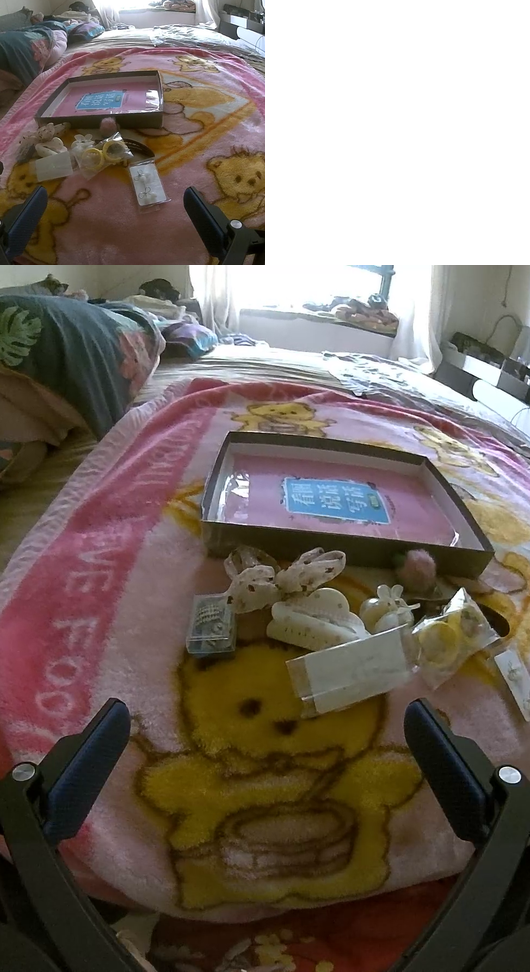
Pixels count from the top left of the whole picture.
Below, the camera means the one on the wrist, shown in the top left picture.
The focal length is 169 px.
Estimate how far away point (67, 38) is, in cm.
119.5
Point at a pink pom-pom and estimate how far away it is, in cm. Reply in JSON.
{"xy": [108, 125], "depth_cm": 31.5}
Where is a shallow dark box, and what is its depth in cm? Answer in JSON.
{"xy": [139, 121], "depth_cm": 33.2}
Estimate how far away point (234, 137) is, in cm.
28.1
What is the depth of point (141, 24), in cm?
233.0
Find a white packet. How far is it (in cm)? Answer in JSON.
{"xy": [54, 168], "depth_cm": 26.7}
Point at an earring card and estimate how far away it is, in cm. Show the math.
Position in the image: (147, 184)
Edges: (133, 187), (160, 179)
Size in pixels = sqrt((160 - 133)^2 + (187 - 179)^2) = 28 px
Physical size ≈ 4.1 cm
Depth = focal length * physical size / size in pixels = 169 * 4.1 / 28 = 24.7 cm
